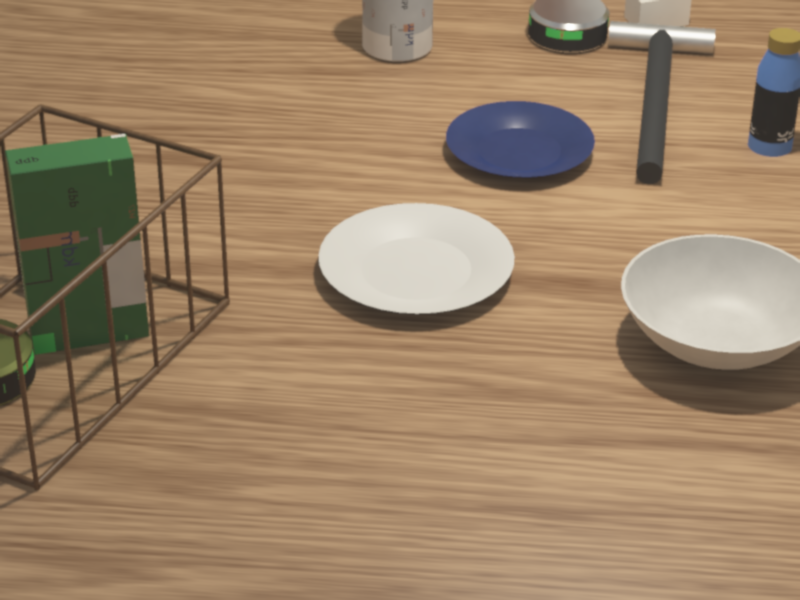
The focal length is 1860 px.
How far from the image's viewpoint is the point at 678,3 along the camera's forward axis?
199.9 centimetres

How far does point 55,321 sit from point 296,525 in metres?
0.295

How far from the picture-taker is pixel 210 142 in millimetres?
1812

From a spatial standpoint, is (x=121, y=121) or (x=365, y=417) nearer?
(x=365, y=417)

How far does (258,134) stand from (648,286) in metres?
0.456

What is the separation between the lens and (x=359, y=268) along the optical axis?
5.344 feet

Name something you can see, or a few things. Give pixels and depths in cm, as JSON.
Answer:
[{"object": "hammer", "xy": [657, 82], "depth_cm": 186.3}, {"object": "plate", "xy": [416, 258], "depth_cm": 164.4}]

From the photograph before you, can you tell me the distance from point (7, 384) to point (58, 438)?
64mm

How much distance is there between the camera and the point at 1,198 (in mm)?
1727

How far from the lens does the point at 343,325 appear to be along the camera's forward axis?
1568 millimetres

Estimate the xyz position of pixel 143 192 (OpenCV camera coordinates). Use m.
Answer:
(-0.239, -0.100, 1.737)

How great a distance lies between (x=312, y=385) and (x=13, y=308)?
279mm

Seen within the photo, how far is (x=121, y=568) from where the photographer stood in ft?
4.358

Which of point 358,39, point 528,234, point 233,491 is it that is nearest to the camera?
point 233,491

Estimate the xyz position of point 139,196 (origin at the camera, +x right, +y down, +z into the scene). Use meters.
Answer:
(-0.242, -0.096, 1.731)

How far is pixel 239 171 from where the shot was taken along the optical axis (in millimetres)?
1768

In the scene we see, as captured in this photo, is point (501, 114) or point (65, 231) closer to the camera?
point (65, 231)

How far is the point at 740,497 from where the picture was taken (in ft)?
4.576
